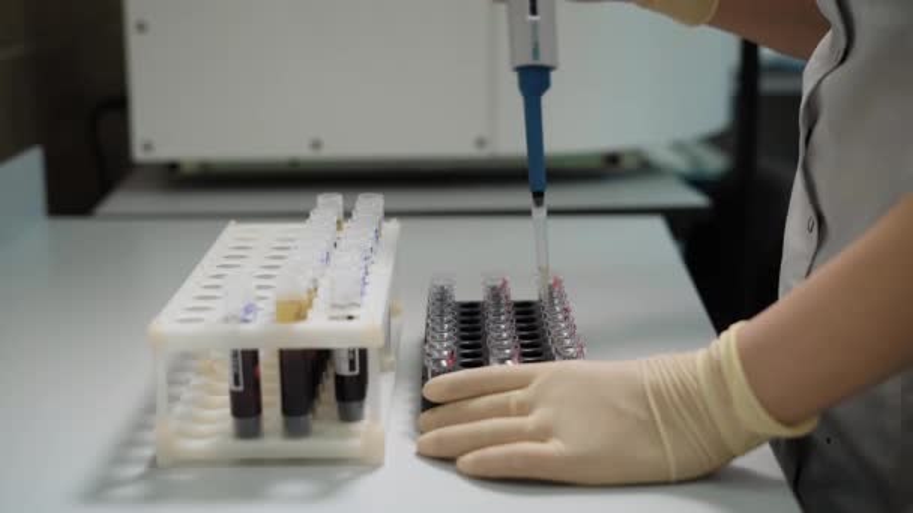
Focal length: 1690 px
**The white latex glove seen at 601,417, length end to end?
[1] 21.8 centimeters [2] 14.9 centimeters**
1

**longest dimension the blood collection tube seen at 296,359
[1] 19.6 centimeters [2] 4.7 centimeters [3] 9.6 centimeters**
3

